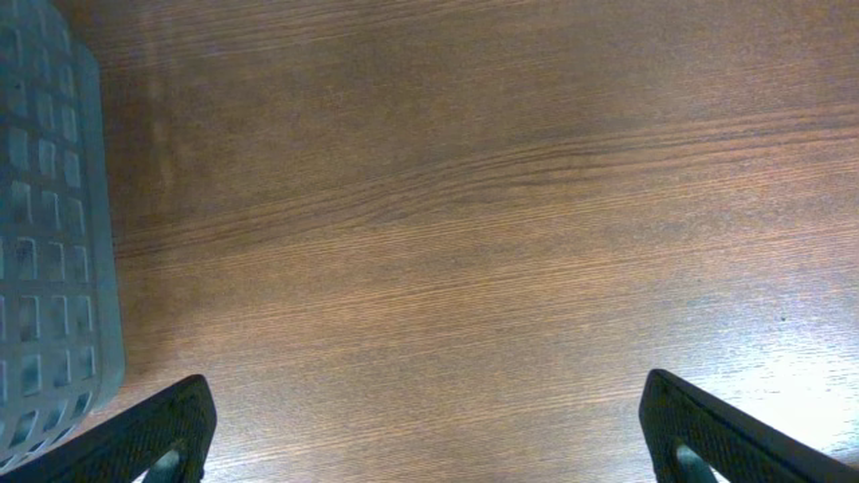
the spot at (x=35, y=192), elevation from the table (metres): 0.09
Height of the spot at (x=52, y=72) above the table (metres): 0.06
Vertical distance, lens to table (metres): 0.35
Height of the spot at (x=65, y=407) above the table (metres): 0.07
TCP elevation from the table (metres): 0.25
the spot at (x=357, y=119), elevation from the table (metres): 0.00
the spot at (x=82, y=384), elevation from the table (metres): 0.06
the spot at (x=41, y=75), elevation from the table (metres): 0.07
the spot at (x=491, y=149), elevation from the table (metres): 0.00
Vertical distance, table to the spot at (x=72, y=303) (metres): 0.06
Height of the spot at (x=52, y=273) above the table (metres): 0.08
